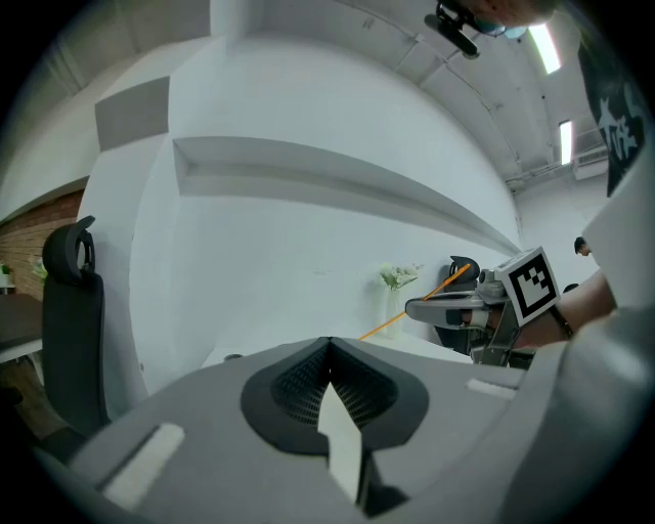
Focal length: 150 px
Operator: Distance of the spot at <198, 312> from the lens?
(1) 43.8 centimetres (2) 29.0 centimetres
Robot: (1) 43.8 centimetres
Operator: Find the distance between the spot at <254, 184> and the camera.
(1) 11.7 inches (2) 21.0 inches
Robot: (2) 21.0 inches
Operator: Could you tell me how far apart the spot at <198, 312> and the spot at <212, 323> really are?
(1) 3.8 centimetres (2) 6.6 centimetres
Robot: (2) 6.6 centimetres
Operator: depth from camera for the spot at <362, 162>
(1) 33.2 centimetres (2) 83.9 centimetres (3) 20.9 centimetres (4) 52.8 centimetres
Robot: (4) 52.8 centimetres
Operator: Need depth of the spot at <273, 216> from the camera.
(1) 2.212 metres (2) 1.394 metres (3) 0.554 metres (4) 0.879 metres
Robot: (3) 0.554 metres
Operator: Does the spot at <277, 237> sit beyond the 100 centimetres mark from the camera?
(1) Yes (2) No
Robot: (2) No
